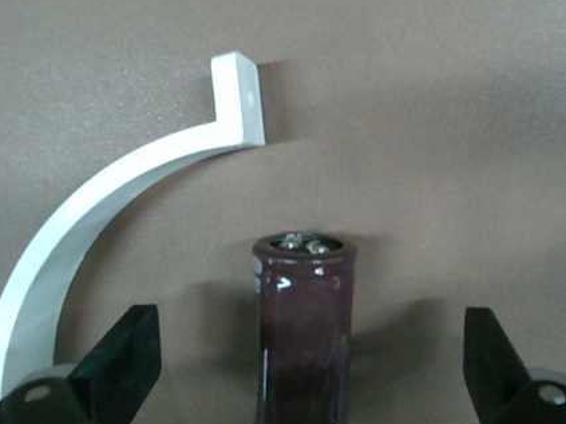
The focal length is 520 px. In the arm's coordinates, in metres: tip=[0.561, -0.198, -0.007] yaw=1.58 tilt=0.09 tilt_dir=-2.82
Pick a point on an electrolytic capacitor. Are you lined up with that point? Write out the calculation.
Electrolytic capacitor: pixel (303, 321)
Where the gripper would land: (311, 335)
Gap right in the picture ≈ 0.000 m
Gap up in the picture ≈ 0.013 m
Picture right, in the arm's axes = (cos(yaw), sin(yaw)) = (cos(1.58), sin(1.58)) = (-0.009, 1.000)
Picture up, in the arm's axes = (-sin(yaw), cos(yaw)) = (-1.000, -0.009)
Move = gap right × picture right + gap up × picture up = 0.000 × (-0.009, 1.000) + 0.013 × (-1.000, -0.009) = (-0.013, 0.000) m
New position = tip + move = (0.561, -0.198) + (-0.013, 0.000) = (0.548, -0.198) m
Length of the move = √((-0.013)² + 0.000²) = 0.013 m
Lined up (within 0.02 m)? 0.013 < 0.02, so yes
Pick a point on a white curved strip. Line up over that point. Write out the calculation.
White curved strip: pixel (91, 205)
Where the gripper would land: (311, 335)
Gap right in the picture ≈ -0.057 m
Gap up in the picture ≈ 0.046 m
Picture right, in the arm's axes = (cos(yaw), sin(yaw)) = (cos(1.58), sin(1.58)) = (-0.009, 1.000)
Picture up, in the arm's axes = (-sin(yaw), cos(yaw)) = (-1.000, -0.009)
Move = gap right × picture right + gap up × picture up = -0.057 × (-0.009, 1.000) + 0.046 × (-1.000, -0.009) = (-0.045, -0.057) m
New position = tip + move = (0.561, -0.198) + (-0.045, -0.057) = (0.516, -0.255) m
Length of the move = √((-0.045)² + (-0.057)²) = 0.073 m
Lined up before the move (within 0.02 m)? 0.073 ≥ 0.02, so no
